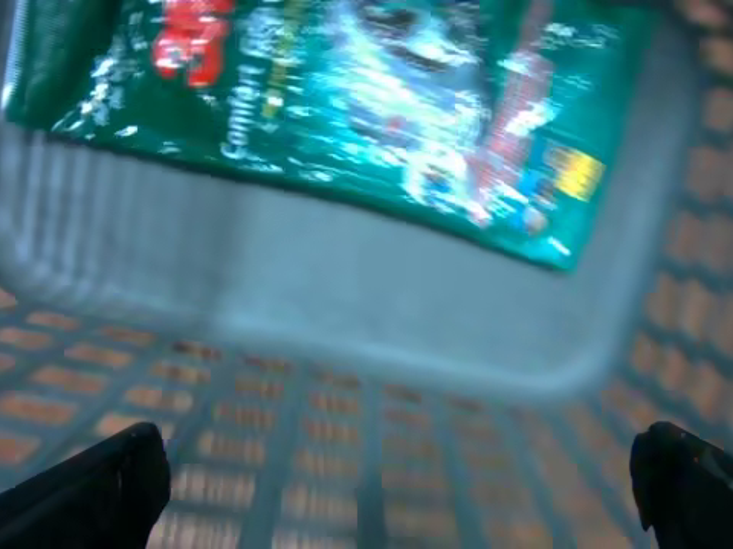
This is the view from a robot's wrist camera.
Prompt: Please estimate how far the spot at (278, 86) lies from the spot at (34, 29). Answer in centimeters. Number only.
Response: 11.9

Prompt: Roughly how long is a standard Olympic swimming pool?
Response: 50 metres

Prompt: How far does the camera sit from the spot at (355, 336) in centimeters? Number only.
Response: 28.0

Prompt: What distance is there between the green printed bag at (330, 105) and the spot at (619, 81) in centimeters? Number only.
Response: 15.9

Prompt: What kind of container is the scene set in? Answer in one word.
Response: Basket

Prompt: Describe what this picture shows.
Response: A shiny green printed packet lies in a grey plastic basket with slotted sides, with two dark gripper tips at the lower corners of the view.

